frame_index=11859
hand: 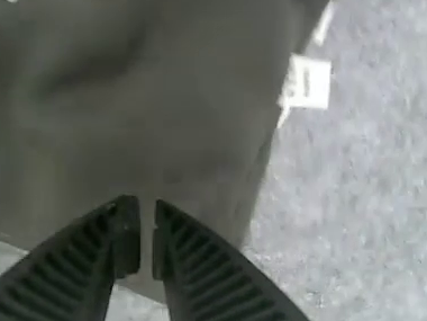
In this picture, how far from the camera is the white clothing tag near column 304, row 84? around 0.242 meters
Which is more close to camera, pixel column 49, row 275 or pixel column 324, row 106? pixel column 49, row 275
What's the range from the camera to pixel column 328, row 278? around 0.277 meters
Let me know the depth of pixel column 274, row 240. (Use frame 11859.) around 0.259 meters
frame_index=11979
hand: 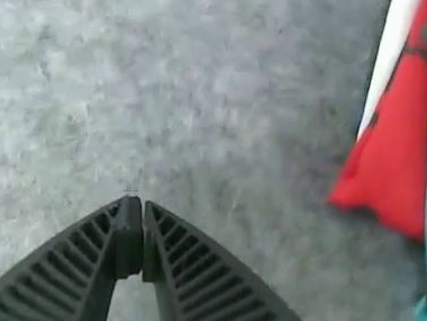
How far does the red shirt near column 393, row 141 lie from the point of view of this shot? around 0.142 meters
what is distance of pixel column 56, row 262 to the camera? around 0.105 meters
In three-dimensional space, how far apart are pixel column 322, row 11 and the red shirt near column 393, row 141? around 0.059 meters
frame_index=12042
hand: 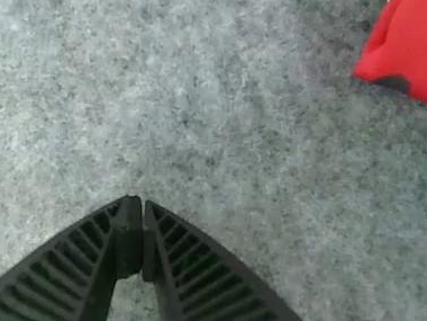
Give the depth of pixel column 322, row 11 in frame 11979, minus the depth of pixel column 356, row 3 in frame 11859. -0.064 meters
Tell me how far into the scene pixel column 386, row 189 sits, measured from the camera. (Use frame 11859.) around 0.275 meters
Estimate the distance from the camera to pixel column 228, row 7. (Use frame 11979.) around 0.174 meters
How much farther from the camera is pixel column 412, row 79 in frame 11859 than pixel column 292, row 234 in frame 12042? 0.129 meters
